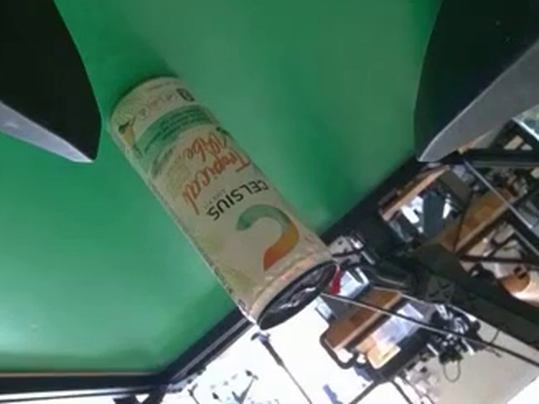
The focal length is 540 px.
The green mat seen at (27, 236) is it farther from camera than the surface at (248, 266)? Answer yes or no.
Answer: yes
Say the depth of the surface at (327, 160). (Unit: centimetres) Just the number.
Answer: 59.2
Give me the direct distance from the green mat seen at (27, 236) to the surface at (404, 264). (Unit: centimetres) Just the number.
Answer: 49.0
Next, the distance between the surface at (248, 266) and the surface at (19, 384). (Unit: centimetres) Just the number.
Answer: 36.1
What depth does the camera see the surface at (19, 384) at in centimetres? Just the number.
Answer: 51.2
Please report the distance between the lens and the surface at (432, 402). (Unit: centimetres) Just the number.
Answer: 338.9
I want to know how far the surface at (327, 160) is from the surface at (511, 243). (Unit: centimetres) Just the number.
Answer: 152.6
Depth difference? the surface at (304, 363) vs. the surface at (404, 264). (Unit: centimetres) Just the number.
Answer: 293.6
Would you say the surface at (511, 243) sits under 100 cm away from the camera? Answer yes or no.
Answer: no
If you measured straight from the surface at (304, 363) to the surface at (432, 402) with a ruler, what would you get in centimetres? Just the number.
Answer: 88.3
